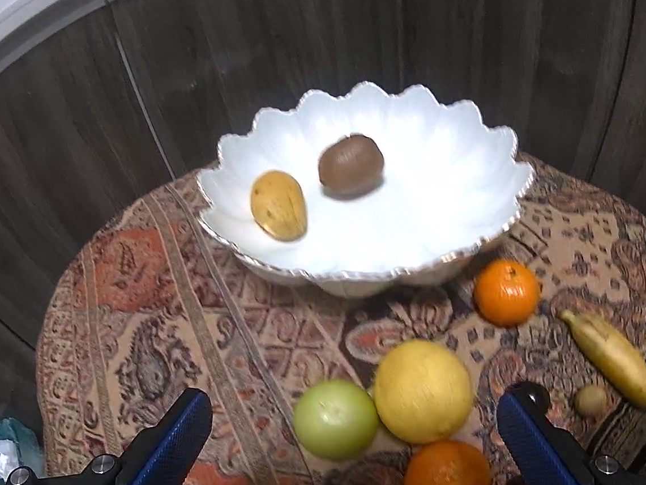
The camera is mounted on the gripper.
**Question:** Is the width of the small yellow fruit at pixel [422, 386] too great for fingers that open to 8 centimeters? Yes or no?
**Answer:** no

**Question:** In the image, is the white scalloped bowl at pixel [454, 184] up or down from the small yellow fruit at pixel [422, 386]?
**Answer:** up

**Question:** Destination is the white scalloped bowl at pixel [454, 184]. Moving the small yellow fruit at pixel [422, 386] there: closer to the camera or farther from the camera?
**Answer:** farther

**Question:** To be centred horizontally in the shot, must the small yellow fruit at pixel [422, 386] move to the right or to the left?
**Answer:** left

